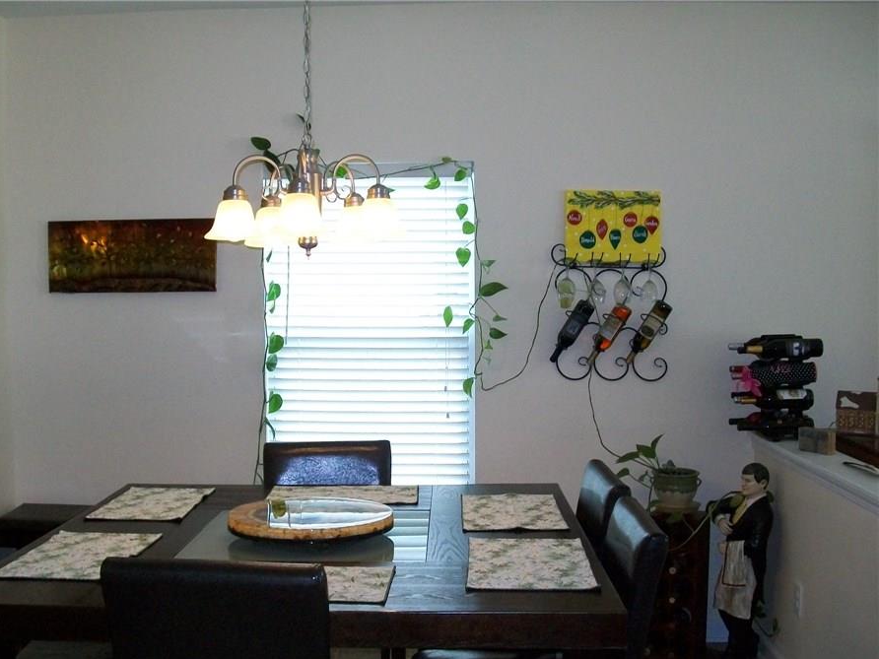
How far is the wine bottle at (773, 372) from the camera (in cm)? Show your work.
Edge pixels: (730, 374), (817, 374)
Actual span: about 34.2 cm
Span in pixels = 817 - 730 = 87 px
Focal length: about 1050 px
Depth = focal length * actual span / span in pixels = 1050 * 34.2 / 87 = 412.8 cm
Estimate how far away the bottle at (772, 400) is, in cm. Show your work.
Edge pixels: (732, 400), (814, 400)
Actual span: about 32.5 cm
Span in pixels = 814 - 732 = 82 px
Depth = focal length * actual span / span in pixels = 1050 * 32.5 / 82 = 416.2 cm
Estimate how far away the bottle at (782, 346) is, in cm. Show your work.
Edge pixels: (729, 346), (823, 346)
Actual span: about 37.1 cm
Span in pixels = 823 - 729 = 94 px
Depth = focal length * actual span / span in pixels = 1050 * 37.1 / 94 = 414.4 cm
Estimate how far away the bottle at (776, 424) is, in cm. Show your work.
Edge pixels: (728, 421), (813, 425)
Actual span: about 33.8 cm
Span in pixels = sqrt((813 - 728)^2 + (425 - 421)^2) = 85 px
Depth = focal length * actual span / span in pixels = 1050 * 33.8 / 85 = 417.5 cm
